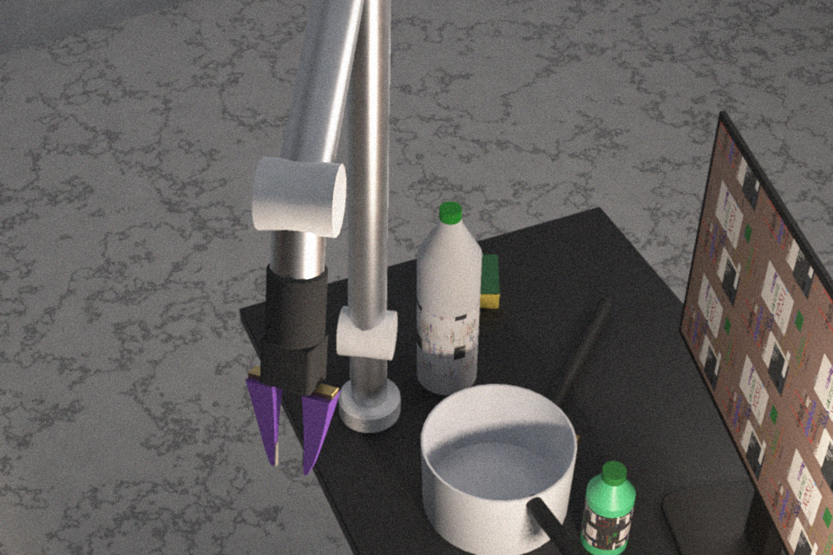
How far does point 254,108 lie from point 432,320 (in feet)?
6.891

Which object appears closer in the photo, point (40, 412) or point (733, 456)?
point (733, 456)

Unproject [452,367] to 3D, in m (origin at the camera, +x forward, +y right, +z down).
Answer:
(1.862, 0.051, 0.127)

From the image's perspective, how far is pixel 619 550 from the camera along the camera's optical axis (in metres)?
1.686

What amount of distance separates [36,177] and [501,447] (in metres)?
2.122

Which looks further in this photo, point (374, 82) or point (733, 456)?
point (733, 456)

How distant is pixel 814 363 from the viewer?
1409 millimetres

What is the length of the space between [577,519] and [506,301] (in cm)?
42.9

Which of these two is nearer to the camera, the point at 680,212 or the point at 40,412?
the point at 40,412

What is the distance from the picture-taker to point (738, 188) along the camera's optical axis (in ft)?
5.105

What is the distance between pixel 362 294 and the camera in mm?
1707

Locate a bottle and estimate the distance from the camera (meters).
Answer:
(607,511), 1.627 meters

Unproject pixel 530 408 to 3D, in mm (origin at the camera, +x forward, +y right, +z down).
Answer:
(1764, 153, 176)

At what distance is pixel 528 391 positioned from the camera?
1748mm

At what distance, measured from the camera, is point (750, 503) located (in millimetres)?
1741

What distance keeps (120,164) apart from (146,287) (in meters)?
0.521

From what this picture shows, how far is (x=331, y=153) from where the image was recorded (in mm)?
1192

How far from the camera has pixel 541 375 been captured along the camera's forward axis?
6.326 feet
